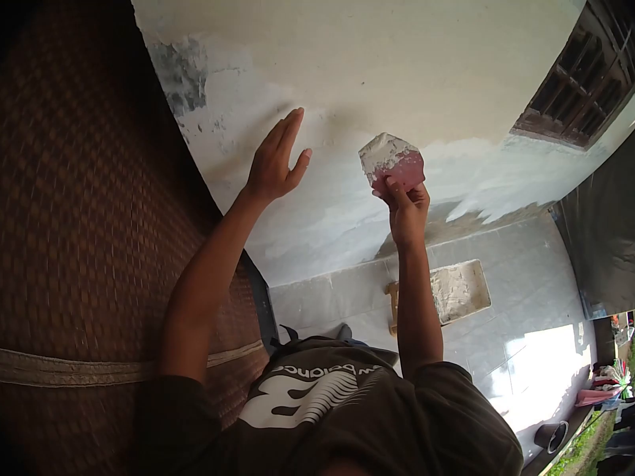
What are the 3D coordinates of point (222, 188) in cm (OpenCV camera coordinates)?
(-24.2, -12.6, 57.8)

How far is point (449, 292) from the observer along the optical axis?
106.7cm

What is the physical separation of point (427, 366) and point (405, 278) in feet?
0.527

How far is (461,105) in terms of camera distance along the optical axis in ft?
1.503

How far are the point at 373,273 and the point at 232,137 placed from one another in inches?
54.22

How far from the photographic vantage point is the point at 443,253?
1697mm

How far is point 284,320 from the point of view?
4.780 ft

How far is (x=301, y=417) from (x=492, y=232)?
2222mm

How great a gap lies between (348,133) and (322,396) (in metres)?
0.507

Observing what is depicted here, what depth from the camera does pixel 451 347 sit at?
1.394 metres

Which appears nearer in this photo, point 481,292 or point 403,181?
point 403,181

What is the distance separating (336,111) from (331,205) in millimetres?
390

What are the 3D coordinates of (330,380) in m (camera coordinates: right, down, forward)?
(0.017, 0.203, 0.304)

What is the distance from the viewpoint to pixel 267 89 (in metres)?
0.359

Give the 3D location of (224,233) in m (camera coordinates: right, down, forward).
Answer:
(-0.139, -0.007, 0.346)

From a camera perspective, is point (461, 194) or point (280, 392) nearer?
point (280, 392)

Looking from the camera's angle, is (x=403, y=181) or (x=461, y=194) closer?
(x=403, y=181)

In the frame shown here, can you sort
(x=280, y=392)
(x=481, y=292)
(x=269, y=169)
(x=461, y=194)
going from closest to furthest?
(x=280, y=392) → (x=269, y=169) → (x=461, y=194) → (x=481, y=292)

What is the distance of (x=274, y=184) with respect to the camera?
377 millimetres

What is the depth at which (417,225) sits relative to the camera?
1.213ft

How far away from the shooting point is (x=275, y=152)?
0.356m

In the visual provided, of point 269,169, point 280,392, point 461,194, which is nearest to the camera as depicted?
point 280,392

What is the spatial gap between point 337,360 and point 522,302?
2.107m
